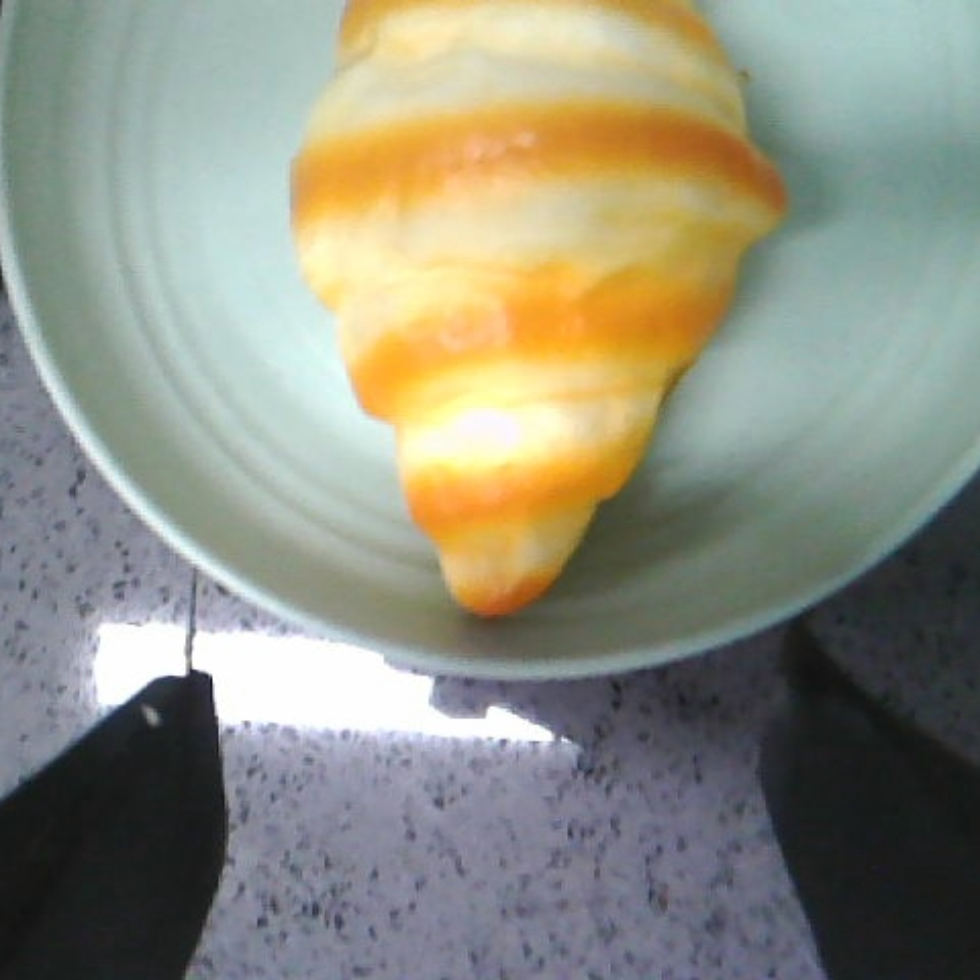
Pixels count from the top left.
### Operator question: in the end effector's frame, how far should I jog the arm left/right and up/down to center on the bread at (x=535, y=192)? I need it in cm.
right by 0.7 cm; up by 5.7 cm

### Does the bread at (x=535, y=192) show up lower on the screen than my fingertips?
no

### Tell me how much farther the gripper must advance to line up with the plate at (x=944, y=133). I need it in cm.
9.3 cm

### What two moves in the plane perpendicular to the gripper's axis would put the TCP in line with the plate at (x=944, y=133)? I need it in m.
right by 0.081 m; up by 0.063 m

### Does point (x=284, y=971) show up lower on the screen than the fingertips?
yes

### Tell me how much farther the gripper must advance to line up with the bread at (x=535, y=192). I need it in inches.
2.1 in

